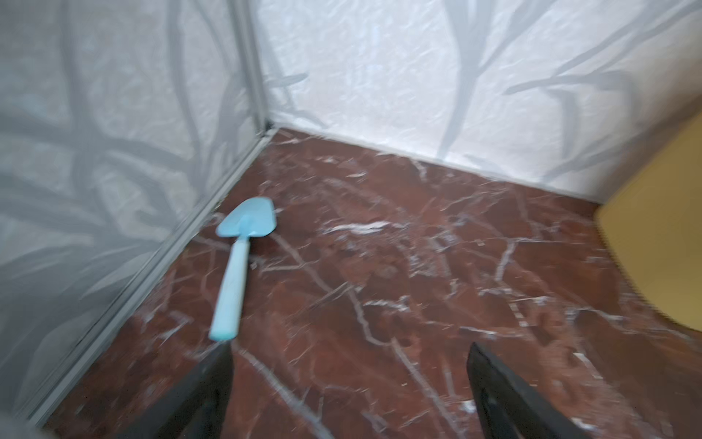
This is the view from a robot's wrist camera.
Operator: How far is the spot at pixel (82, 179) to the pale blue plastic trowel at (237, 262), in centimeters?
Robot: 18.1 cm.
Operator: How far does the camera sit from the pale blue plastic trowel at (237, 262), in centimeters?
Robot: 29.0 cm.
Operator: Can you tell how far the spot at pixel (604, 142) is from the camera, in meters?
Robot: 0.418 m.
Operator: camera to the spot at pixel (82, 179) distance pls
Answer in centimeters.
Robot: 26.7 cm.
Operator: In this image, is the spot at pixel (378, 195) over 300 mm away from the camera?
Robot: Yes.
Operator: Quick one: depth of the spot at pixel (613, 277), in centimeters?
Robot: 35.2 cm.
